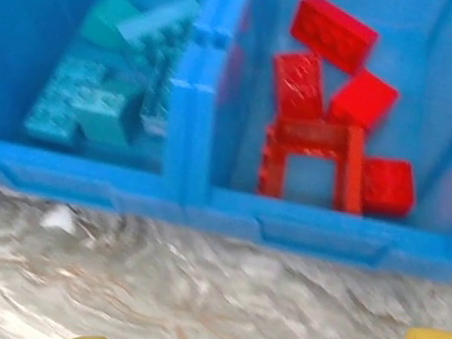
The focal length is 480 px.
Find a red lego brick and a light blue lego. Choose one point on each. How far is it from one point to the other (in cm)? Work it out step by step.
Red lego brick: at (328, 30), depth ≈ 35.6 cm
Light blue lego: at (106, 114), depth ≈ 30.1 cm
Gap across the image ≈ 16.3 cm
Depth gap = 35.6 − 30.1 = 5.5 cm
Distance = √(gap across the image² + depth gap²) = √(16.3² + 5.5²) = 17.2 cm
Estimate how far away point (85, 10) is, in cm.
39.1
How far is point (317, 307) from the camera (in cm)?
28.5
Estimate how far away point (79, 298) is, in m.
0.28
